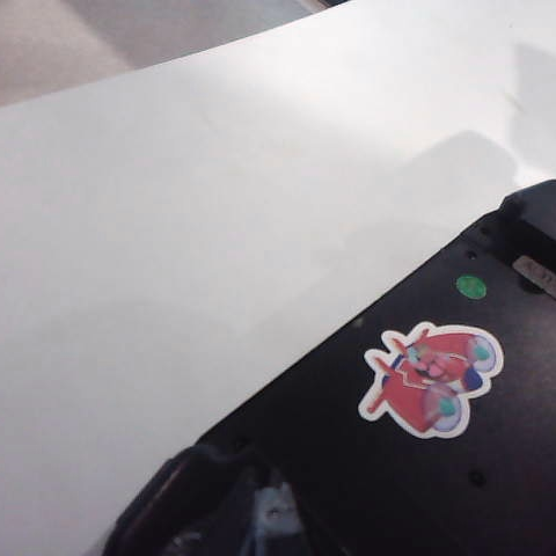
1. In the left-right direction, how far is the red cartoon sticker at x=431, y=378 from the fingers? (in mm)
right 43 millimeters
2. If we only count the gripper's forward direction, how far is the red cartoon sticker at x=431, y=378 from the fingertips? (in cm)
5.2 centimeters
